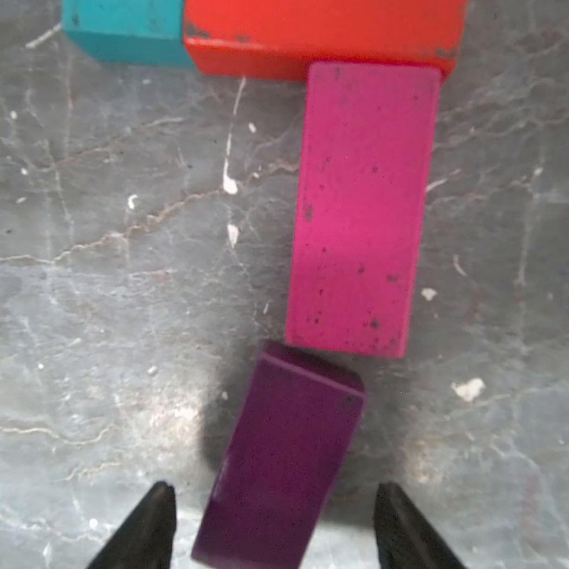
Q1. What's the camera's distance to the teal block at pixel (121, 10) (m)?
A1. The teal block at pixel (121, 10) sits about 0.081 m away.

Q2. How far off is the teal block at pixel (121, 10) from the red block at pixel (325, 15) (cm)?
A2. ~4.5 cm

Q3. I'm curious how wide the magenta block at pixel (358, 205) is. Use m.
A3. Just about 0.028 m.

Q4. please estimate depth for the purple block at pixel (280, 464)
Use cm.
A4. About 9.4 cm from the camera.

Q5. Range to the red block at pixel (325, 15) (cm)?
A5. About 7.6 cm from the camera.

